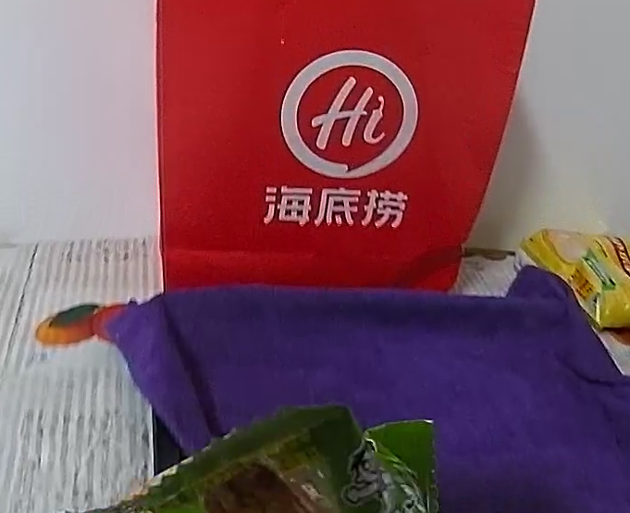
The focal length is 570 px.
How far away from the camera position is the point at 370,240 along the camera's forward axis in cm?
39.6

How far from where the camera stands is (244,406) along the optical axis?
0.327m

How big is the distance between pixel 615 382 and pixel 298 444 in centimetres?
37.5

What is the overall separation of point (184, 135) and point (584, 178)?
1.410ft

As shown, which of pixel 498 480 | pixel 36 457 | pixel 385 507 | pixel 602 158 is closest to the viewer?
pixel 385 507

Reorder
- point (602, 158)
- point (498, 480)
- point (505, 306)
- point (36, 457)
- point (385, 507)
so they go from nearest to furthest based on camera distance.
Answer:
point (385, 507) < point (36, 457) < point (498, 480) < point (505, 306) < point (602, 158)

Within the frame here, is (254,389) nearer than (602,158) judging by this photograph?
Yes

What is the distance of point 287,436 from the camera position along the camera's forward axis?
0.242ft

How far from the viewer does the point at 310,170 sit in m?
0.357

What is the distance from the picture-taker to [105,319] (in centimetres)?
38.4

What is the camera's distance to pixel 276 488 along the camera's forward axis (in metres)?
0.072

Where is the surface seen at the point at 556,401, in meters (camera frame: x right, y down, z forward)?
(0.180, 0.095, 0.382)

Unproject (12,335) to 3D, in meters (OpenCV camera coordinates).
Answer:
(-0.210, 0.048, 0.354)

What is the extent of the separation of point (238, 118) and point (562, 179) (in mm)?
375

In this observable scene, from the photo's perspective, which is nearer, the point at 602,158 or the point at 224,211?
the point at 224,211

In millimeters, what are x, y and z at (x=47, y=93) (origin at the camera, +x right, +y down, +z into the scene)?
(-199, -137, 398)

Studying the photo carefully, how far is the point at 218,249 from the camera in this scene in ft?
1.251

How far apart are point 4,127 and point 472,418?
41.0 centimetres

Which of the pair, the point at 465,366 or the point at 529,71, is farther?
the point at 529,71

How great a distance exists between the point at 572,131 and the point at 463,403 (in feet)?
1.065

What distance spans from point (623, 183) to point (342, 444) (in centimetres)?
62.1

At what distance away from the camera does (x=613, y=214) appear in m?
0.596

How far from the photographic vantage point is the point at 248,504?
0.073 meters
